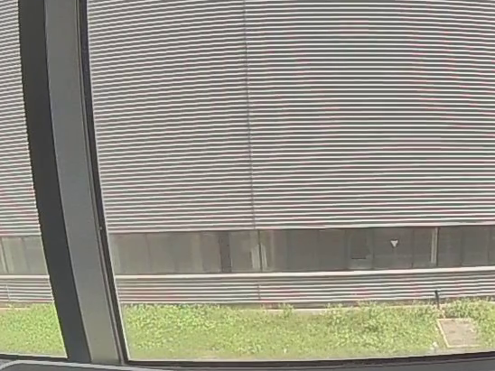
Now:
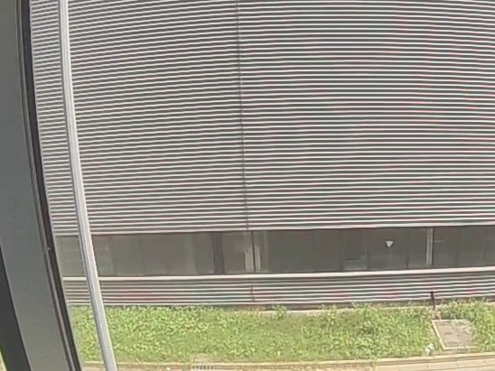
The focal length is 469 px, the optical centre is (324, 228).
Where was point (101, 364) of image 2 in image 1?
[142, 333]
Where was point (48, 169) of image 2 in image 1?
[101, 157]
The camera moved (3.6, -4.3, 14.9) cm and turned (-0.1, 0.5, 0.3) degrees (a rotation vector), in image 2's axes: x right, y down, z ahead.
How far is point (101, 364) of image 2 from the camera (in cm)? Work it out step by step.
In image 1: (142, 333)
Lens distortion: too large to triangulate
Depth by eye ≈ 99.8 cm
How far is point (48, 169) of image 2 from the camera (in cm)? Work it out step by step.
In image 1: (101, 157)
Lens distortion: too large to triangulate
Depth by eye ≈ 87.1 cm
